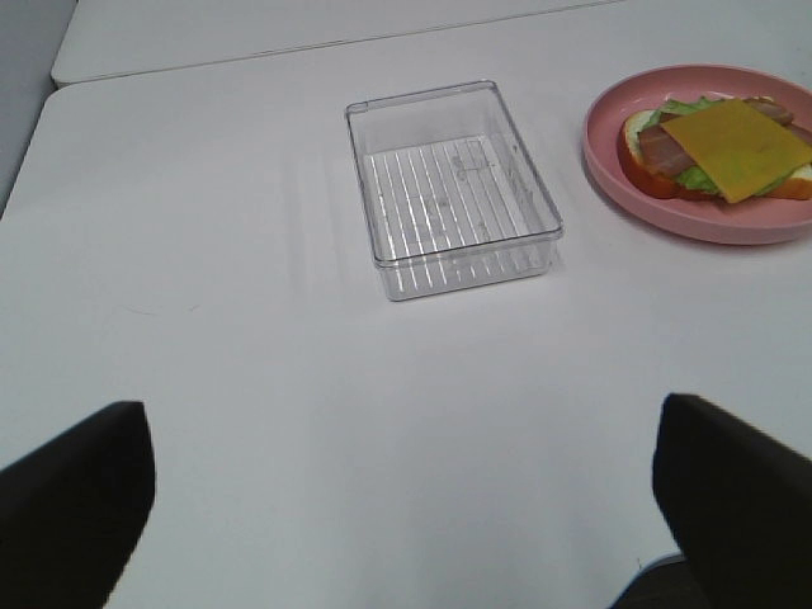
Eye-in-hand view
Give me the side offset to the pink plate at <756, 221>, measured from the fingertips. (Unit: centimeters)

Right 27.0 cm

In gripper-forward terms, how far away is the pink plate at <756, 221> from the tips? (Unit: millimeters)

352 mm

